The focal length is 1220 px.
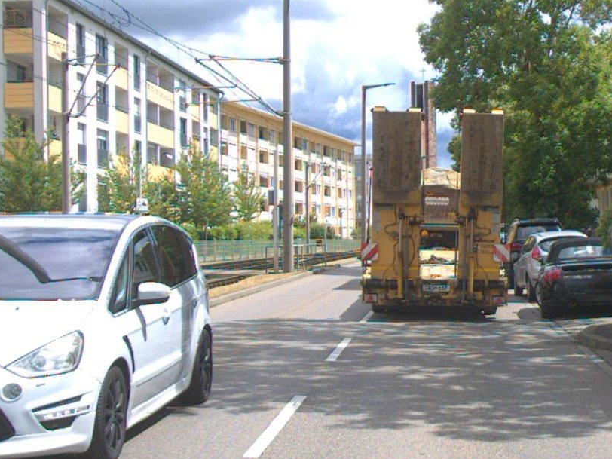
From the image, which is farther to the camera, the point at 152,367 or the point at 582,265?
the point at 582,265

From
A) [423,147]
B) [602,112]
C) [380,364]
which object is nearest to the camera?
[380,364]

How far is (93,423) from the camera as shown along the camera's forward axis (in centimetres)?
777

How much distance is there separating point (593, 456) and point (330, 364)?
594 centimetres

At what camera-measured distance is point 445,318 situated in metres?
21.0

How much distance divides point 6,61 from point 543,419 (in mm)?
60196

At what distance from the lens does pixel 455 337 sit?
57.3ft

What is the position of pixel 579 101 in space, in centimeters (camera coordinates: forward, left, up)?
(4868, -1111, 497)

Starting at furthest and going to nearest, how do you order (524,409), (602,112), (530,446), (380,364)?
(602,112)
(380,364)
(524,409)
(530,446)

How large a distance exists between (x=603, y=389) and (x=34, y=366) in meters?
6.10

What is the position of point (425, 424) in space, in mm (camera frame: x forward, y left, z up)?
(9662, -949, -1484)

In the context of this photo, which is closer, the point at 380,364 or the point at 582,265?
the point at 380,364

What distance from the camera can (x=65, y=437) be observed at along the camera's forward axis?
7.68 m

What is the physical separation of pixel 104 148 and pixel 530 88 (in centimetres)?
4005

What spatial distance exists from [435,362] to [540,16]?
1212 inches

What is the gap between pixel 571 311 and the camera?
73.0 feet

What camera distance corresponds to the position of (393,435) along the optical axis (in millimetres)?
9156

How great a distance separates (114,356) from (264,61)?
35.1 meters

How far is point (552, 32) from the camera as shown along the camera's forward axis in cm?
4211

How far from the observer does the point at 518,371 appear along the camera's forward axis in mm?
13344

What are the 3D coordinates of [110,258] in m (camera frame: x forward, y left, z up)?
(9.58, 1.49, -0.21)

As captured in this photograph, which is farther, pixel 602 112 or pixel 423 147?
pixel 602 112

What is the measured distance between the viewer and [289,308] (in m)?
23.9
